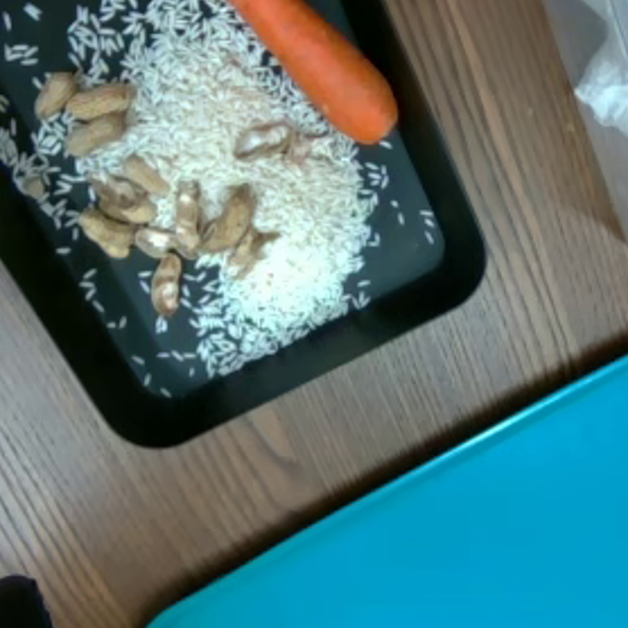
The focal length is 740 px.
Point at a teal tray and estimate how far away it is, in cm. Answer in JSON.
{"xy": [500, 617], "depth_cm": 43.2}
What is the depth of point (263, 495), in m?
0.386
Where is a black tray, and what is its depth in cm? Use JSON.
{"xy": [159, 398], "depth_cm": 35.9}
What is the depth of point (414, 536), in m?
0.406
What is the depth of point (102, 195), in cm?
32.6
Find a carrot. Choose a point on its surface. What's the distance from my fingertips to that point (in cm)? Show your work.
Where the fingertips would meet: pixel (393, 619), depth ≈ 9.5 cm
Carrot: pixel (339, 77), depth ≈ 31.0 cm
Ahead = object depth - fingertip depth = 31.0 - 9.5 = 21.5 cm
Right of the fingertips ≈ -2.5 cm
Down from the fingertips ≈ -15.3 cm
Total distance = √(ahead² + right² + down²) = √(21.5² + (-2.5)² + (-15.3)²) = 26.5 cm
